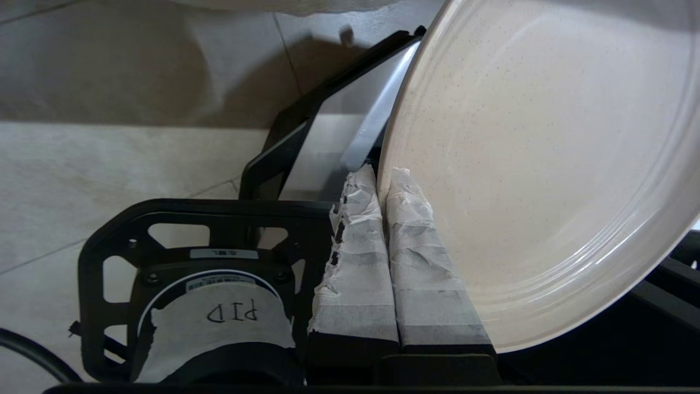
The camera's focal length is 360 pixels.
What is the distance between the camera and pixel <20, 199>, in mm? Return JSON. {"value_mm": 575}
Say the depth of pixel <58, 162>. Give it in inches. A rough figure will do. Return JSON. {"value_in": 22}
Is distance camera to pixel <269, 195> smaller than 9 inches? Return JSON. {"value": false}
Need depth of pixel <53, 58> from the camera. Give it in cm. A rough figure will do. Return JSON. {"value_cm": 51}
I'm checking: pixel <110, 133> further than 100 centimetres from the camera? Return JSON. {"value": false}
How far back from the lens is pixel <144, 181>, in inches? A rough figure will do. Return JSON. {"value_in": 25}
